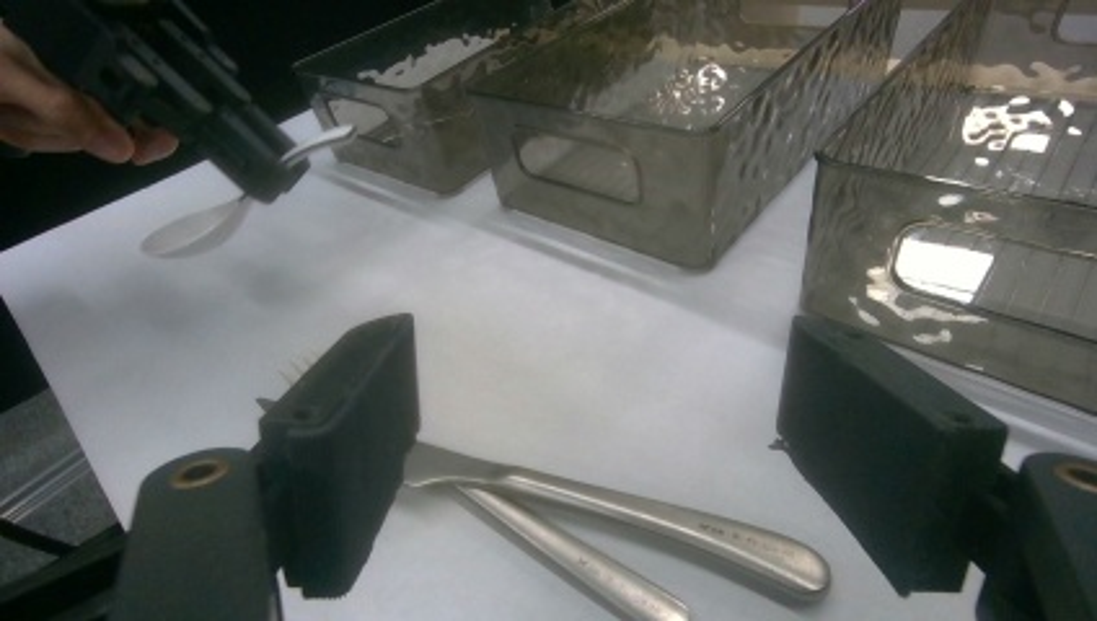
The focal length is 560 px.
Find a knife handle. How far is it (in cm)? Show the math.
Location: (759, 549)
Opposite edges: (510, 466), (829, 581)
Span in the image = sqrt((829 - 510)**2 + (581 - 466)**2) = 339 px
True span ~ 11.0 cm
Distance = focal length * true span / span in the image = 560 * 11.0 / 339 = 18.2 cm
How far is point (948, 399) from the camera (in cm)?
7.1
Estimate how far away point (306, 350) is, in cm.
29.4
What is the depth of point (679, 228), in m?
0.269
